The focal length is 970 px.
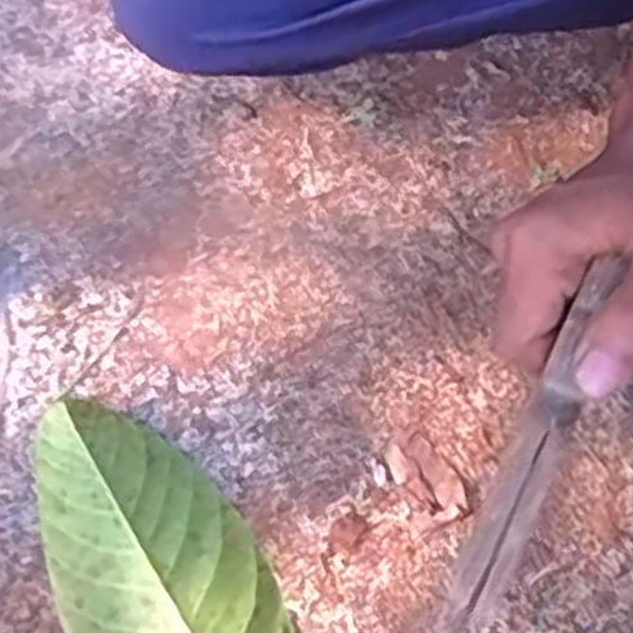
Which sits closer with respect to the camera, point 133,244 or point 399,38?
point 399,38

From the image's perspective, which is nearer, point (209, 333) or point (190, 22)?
point (190, 22)

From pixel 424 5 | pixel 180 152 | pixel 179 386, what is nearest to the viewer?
pixel 424 5

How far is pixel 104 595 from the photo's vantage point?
1.516 ft

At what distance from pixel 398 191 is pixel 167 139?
0.138 metres

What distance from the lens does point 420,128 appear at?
57.2 cm

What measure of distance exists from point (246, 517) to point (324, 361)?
0.281ft

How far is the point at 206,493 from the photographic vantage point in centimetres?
49.0

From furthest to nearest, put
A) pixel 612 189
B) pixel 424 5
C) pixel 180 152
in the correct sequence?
1. pixel 180 152
2. pixel 424 5
3. pixel 612 189

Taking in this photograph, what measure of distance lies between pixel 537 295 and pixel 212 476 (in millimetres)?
214

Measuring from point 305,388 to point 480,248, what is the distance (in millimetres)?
127

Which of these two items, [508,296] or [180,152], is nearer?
[508,296]

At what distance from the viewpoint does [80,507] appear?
47.1 cm

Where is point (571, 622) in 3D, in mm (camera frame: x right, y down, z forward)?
(119, 139, 461)

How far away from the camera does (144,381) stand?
1.678 feet

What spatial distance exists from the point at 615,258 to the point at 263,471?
222 mm

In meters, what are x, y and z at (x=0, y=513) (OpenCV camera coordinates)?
(-0.148, 0.090, 0.491)

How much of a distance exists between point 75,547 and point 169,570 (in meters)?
0.048

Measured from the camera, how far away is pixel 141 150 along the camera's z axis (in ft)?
1.856

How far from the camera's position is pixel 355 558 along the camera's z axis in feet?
1.560

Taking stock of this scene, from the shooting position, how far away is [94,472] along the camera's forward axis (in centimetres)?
46.8

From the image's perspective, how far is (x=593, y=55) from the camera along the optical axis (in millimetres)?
594

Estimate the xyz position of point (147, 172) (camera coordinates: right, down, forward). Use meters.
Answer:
(-0.096, -0.083, 0.559)
